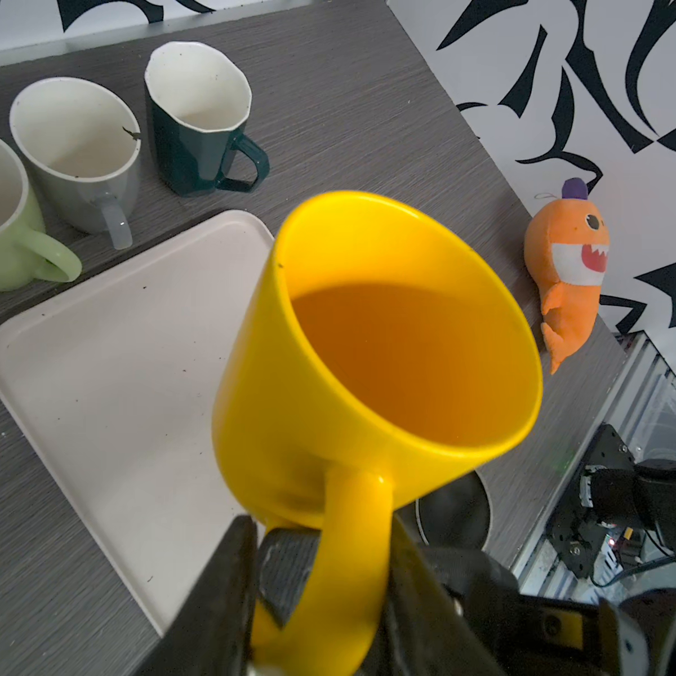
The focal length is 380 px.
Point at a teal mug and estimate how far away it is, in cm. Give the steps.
Pixel: (195, 85)
Opposite edges: (148, 121), (249, 113)
Span in pixels = √((249 − 148)² + (121 − 113)²) = 101 px
Physical span ≈ 8.3 cm
Distance from the camera = focal length × physical span ÷ span in pixels = 380 × 8.3 ÷ 101 = 31.2 cm
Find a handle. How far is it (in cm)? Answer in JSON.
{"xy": [361, 557], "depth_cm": 6.8}
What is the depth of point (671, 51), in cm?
47.1
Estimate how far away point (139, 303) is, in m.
0.350
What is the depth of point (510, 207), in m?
0.609
